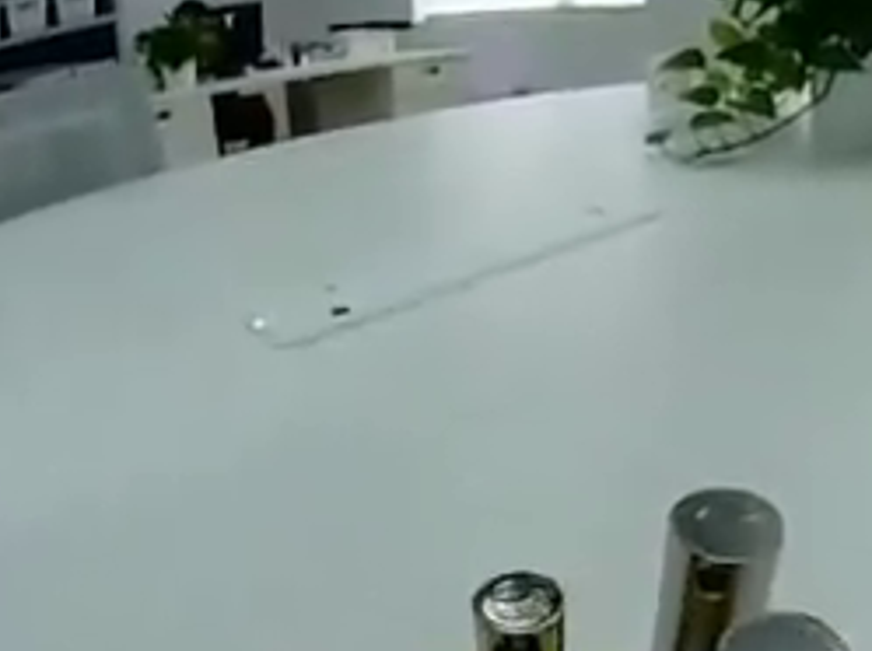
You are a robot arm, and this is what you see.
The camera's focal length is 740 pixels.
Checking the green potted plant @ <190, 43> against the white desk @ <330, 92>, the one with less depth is the green potted plant.
